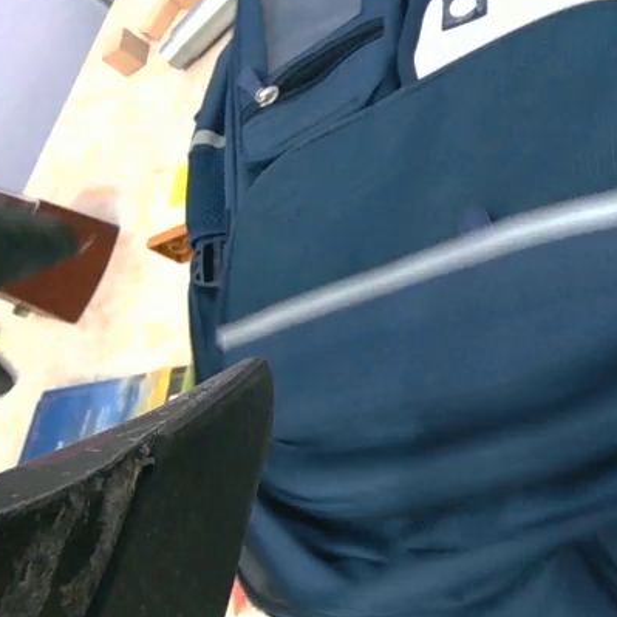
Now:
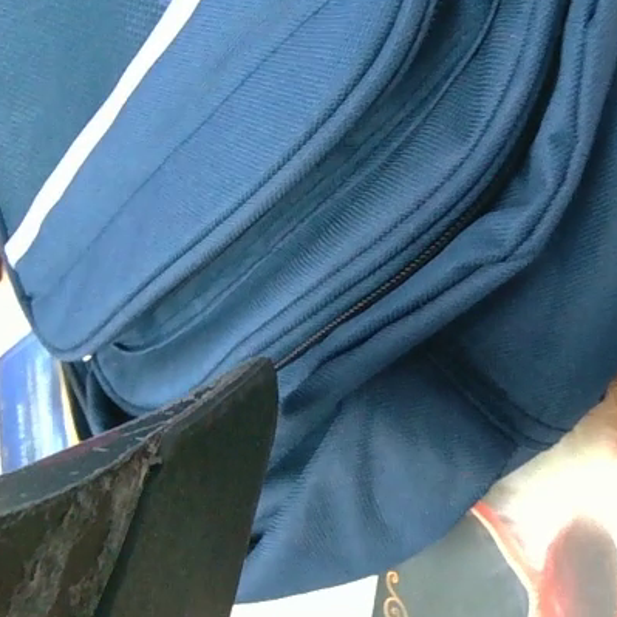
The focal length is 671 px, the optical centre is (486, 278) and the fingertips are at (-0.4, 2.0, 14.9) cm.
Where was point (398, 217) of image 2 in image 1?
[586, 431]
